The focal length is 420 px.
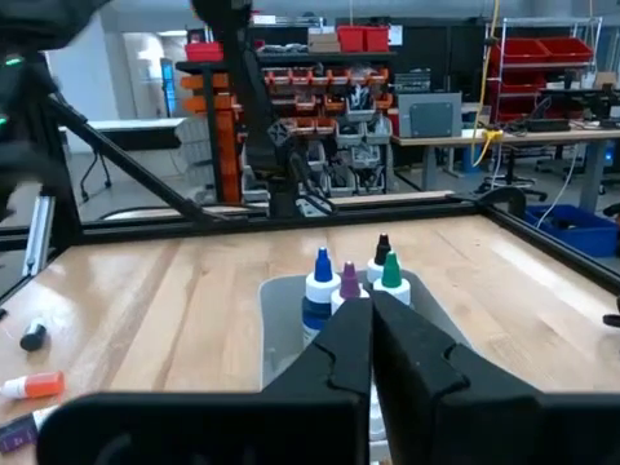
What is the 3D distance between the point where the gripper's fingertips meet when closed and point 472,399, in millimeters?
56

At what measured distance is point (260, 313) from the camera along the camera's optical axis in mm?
351

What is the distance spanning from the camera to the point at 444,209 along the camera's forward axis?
756 mm

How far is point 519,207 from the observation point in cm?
76.1

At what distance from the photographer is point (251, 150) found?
68.2 cm

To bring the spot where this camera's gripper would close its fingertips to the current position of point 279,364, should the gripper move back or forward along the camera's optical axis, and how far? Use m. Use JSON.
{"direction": "forward", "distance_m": 0.268}

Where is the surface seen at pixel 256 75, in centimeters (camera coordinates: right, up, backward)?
(-7.8, 23.2, -62.3)

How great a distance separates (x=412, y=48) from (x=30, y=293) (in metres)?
4.23

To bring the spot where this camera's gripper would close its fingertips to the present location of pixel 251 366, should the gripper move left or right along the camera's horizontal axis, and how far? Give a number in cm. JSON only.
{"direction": "left", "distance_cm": 6.9}

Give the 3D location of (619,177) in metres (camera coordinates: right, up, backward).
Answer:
(2.641, 0.469, -3.430)

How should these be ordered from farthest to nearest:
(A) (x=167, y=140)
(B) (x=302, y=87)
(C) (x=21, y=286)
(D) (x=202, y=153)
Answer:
(A) (x=167, y=140) > (D) (x=202, y=153) > (B) (x=302, y=87) > (C) (x=21, y=286)

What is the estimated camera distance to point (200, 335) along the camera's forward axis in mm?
435

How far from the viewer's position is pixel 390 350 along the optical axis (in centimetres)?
7.8

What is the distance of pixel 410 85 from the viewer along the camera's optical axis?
362.8 cm

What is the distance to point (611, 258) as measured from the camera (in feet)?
7.82

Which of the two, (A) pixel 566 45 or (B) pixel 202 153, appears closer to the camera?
(B) pixel 202 153

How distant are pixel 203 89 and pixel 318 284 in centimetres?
231.5

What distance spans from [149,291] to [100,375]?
6.43 inches

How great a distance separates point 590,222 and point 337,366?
296.7 centimetres

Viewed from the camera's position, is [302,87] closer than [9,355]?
No

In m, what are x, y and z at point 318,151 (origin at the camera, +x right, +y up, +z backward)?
(0.048, 0.431, -2.241)

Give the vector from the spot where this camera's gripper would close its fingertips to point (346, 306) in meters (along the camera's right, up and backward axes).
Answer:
(-0.007, 0.003, 0.017)

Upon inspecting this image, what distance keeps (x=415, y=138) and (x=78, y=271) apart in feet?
6.34

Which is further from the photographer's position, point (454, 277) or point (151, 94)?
point (151, 94)

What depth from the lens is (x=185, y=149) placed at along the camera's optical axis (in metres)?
2.68

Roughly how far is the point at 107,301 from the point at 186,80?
7.191 ft

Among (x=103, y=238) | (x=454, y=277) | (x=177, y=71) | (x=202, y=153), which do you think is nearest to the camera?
(x=454, y=277)
